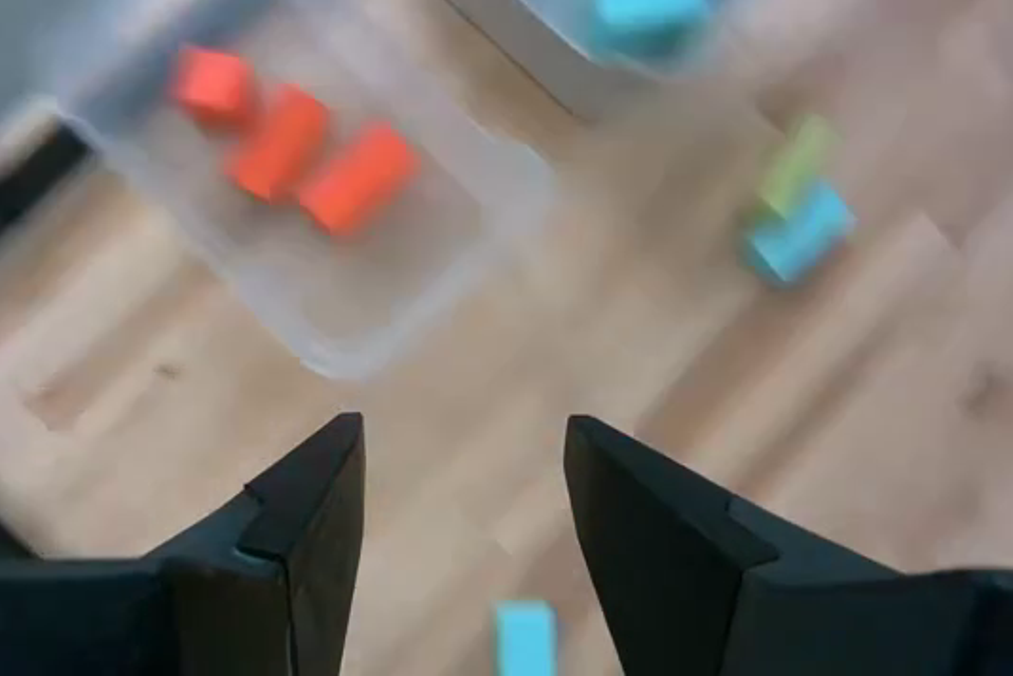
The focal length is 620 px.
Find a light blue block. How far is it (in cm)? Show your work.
Location: (524, 616)
Edge pixels: (497, 638), (556, 638)
Size in pixels = 556 - 497 = 59 px
True size ≈ 3.2 cm
Depth = focal length · true size / size in pixels = 620 · 3.2 / 59 = 33.6 cm
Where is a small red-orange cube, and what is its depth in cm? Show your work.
Location: (213, 84)
Edge pixels: (173, 87), (253, 87)
Size in pixels = 253 - 173 = 80 px
True size ≈ 3.9 cm
Depth = focal length · true size / size in pixels = 620 · 3.9 / 80 = 30.2 cm
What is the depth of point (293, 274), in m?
0.342
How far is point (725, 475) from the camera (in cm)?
35.9
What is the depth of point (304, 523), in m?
0.069
